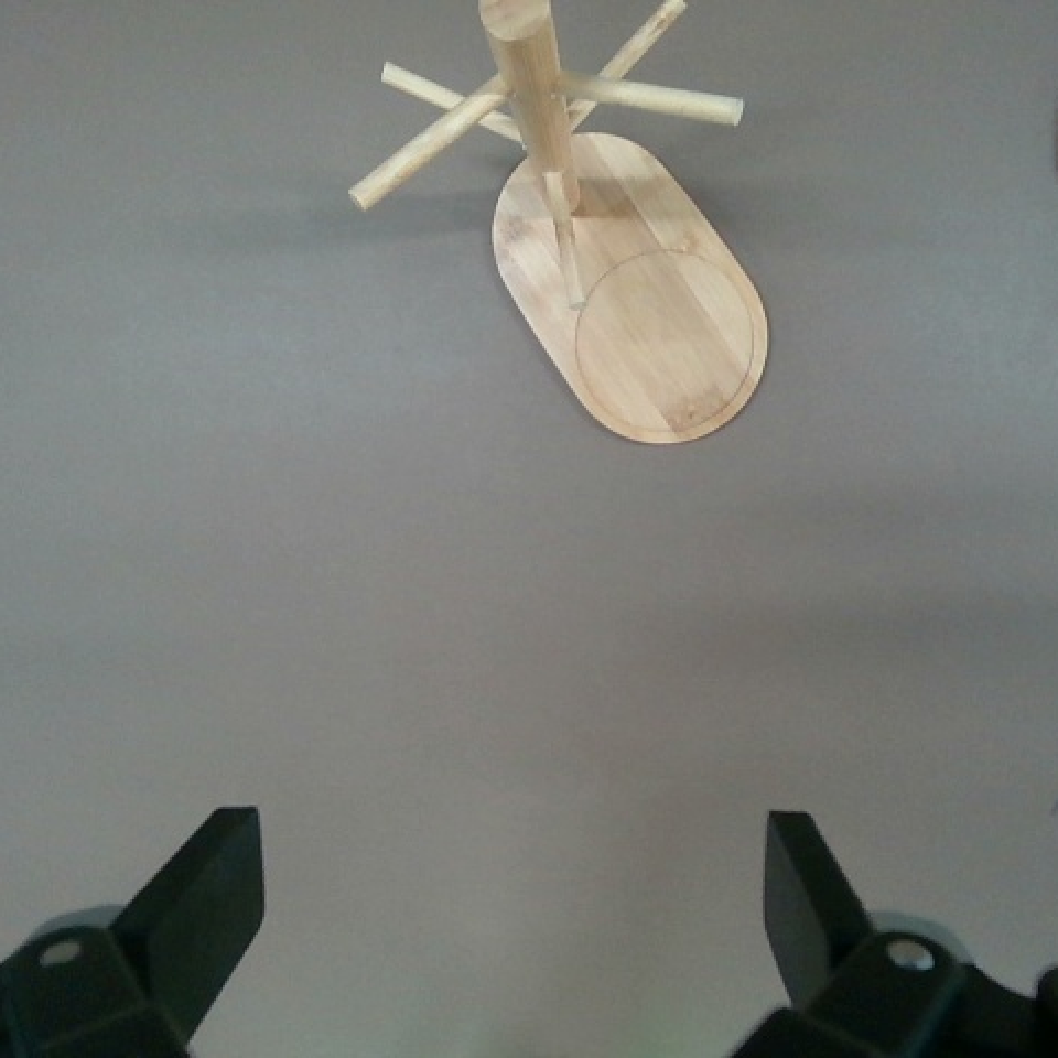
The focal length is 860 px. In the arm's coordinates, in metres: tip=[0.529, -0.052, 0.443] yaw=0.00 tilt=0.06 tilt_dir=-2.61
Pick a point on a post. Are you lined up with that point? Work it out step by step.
Post: at (523, 56)
Where the gripper would land: (583, 552)
Offset right in the image ≈ -0.010 m
Offset up in the image ≈ 0.218 m
Image right, in the arm's axes = (cos(yaw), sin(yaw)) = (cos(0.00), sin(0.00)) = (1.000, 0.000)
Image up, in the arm's axes = (-sin(yaw), cos(yaw)) = (0.000, 1.000)
Move = offset right × image right + offset up × image up = -0.010 × (1.000, 0.000) + 0.218 × (0.000, 1.000) = (-0.010, 0.218) m
Goal = tip + move = (0.529, -0.052) + (-0.010, 0.218) = (0.519, 0.166) m
Length of the move = √((-0.010)² + 0.218²) = 0.218 m
Lined up (within 0.02 m)? 0.218 ≥ 0.02, so no
